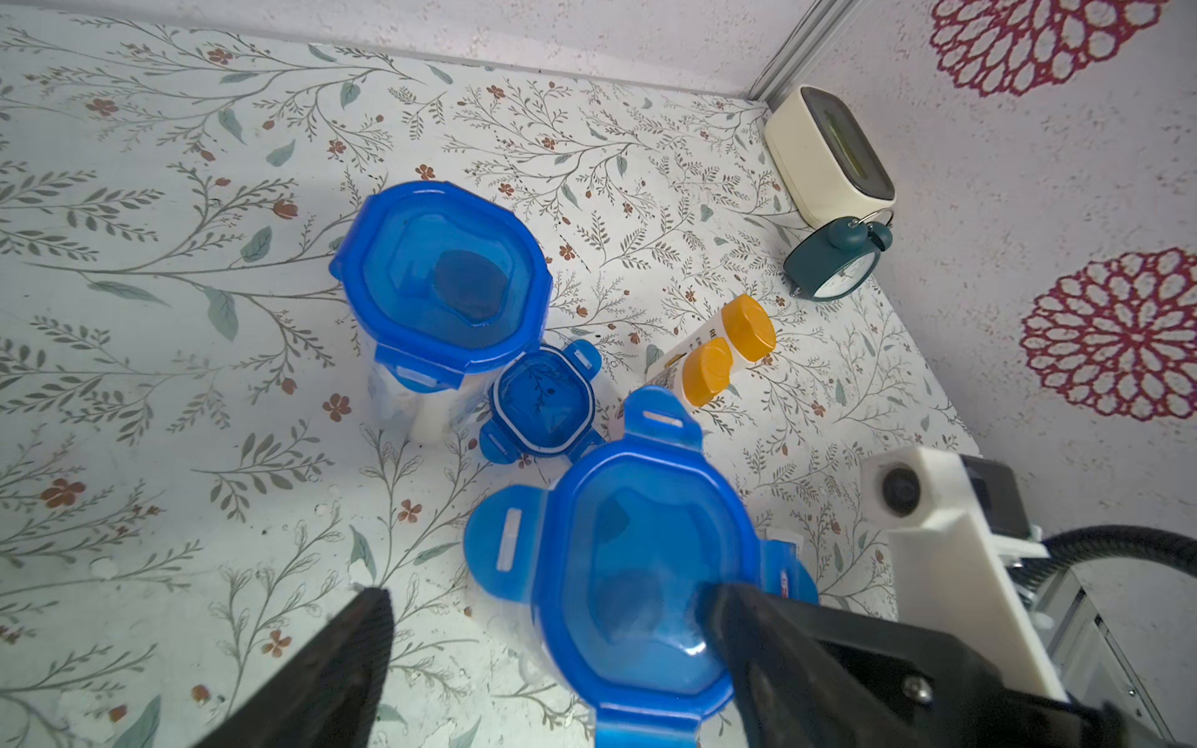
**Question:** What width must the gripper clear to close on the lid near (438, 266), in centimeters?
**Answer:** 8.5 cm.

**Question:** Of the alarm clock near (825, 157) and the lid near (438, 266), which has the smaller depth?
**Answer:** The lid.

